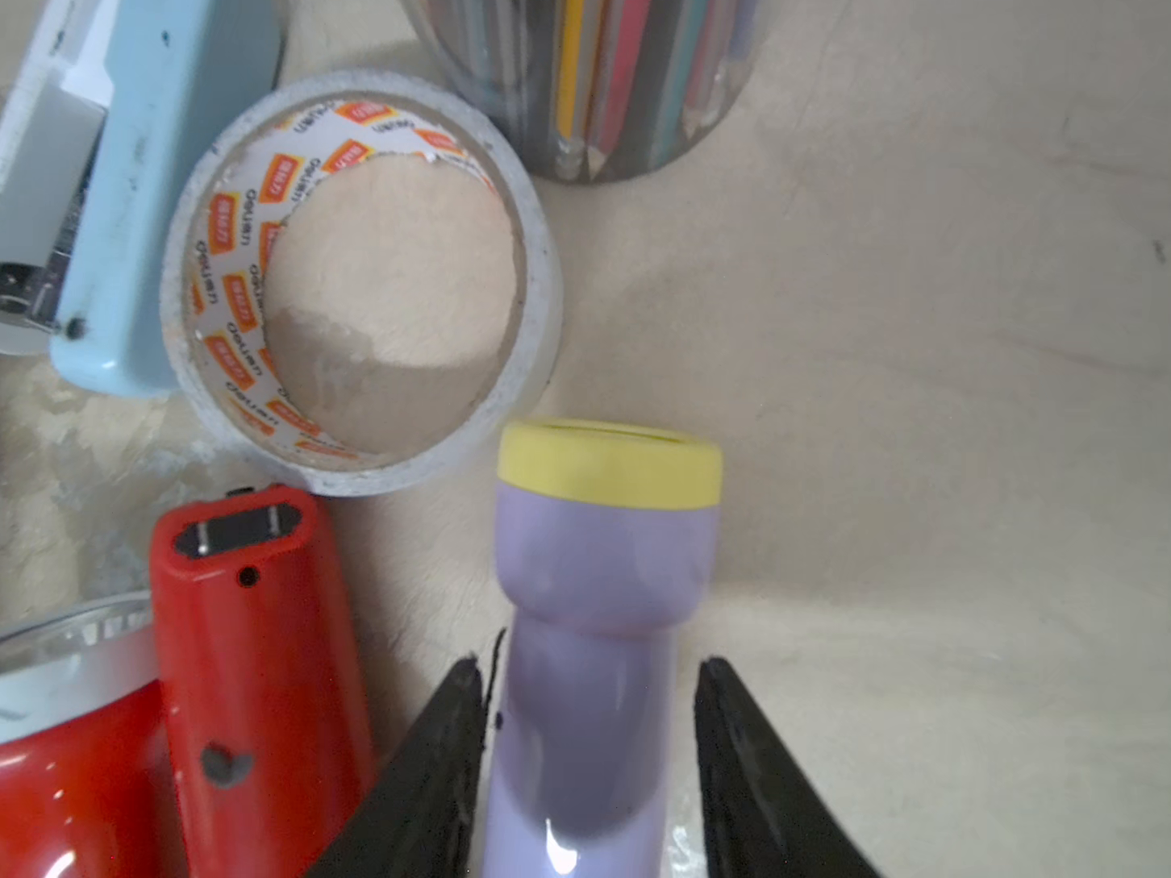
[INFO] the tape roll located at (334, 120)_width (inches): 3.6
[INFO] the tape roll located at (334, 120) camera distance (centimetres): 13.2
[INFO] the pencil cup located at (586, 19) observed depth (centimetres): 9.2
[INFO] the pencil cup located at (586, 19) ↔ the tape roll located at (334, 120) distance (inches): 2.9
